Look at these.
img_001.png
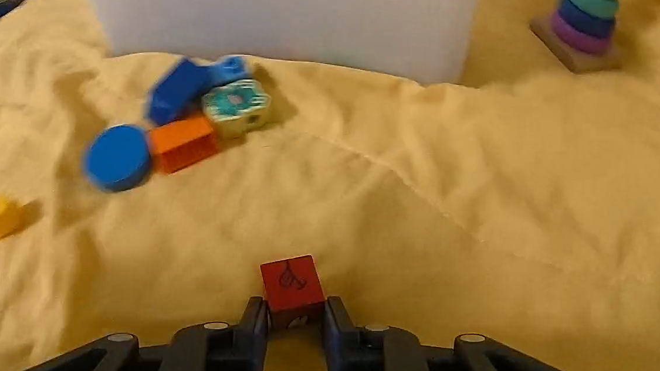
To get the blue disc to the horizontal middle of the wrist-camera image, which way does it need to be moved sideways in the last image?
right
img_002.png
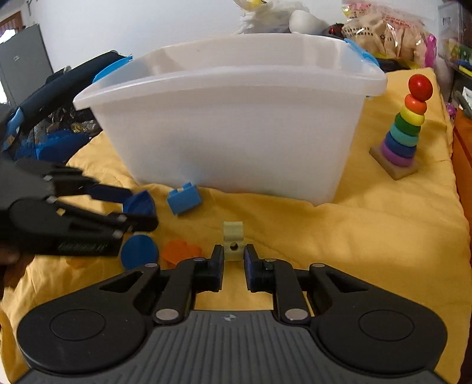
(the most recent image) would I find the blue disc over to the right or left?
right
